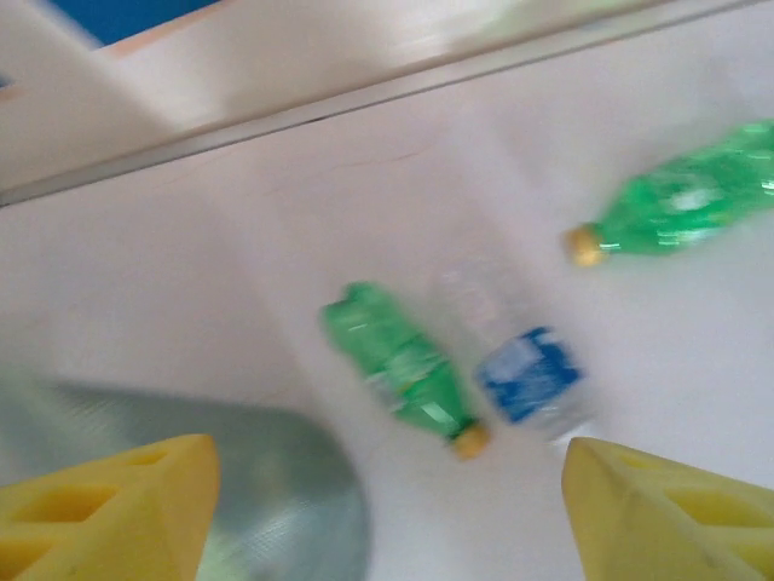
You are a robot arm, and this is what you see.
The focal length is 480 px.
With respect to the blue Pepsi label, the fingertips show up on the left side of the frame.
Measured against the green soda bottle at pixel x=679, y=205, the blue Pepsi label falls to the left in the image.
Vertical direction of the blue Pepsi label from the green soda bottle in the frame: down
